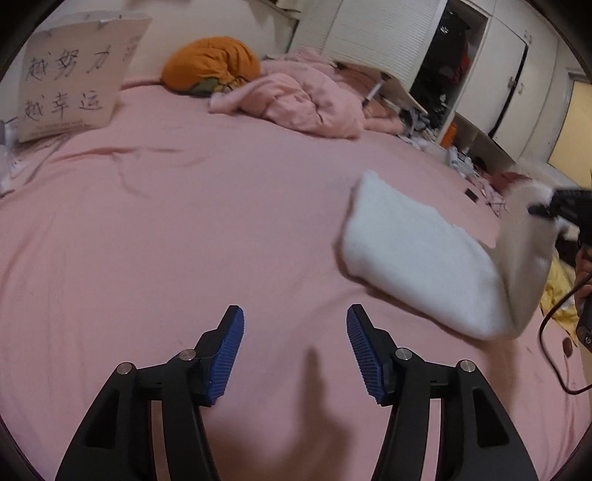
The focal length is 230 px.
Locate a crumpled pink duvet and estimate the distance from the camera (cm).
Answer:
[303, 100], 51.5 cm

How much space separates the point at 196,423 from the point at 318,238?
21.1 centimetres

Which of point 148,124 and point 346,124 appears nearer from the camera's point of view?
point 148,124

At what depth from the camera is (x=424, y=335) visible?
0.191 meters

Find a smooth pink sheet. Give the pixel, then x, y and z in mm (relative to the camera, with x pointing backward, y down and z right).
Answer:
(167, 229), at (-179, -20, -113)

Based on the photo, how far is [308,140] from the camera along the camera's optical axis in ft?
1.593

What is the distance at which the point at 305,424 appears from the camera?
0.367ft

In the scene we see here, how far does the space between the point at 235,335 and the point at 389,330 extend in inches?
5.73

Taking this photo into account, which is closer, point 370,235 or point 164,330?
point 164,330

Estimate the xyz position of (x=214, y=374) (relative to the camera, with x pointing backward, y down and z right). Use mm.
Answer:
(-65, 40, -27)

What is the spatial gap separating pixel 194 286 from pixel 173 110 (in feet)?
1.671

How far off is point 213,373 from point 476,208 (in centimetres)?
100.2

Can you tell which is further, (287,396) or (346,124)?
(346,124)

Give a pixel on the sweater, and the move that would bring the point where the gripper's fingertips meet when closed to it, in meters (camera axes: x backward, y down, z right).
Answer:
(418,259), offset (-0.099, -0.027, 0.138)

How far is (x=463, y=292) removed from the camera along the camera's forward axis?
222mm

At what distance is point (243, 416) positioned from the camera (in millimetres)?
105

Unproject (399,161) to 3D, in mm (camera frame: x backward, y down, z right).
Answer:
(-667, -306, 351)

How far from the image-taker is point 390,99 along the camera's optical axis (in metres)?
1.129

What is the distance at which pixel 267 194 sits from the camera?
26.7 cm

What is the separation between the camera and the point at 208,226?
19.9cm
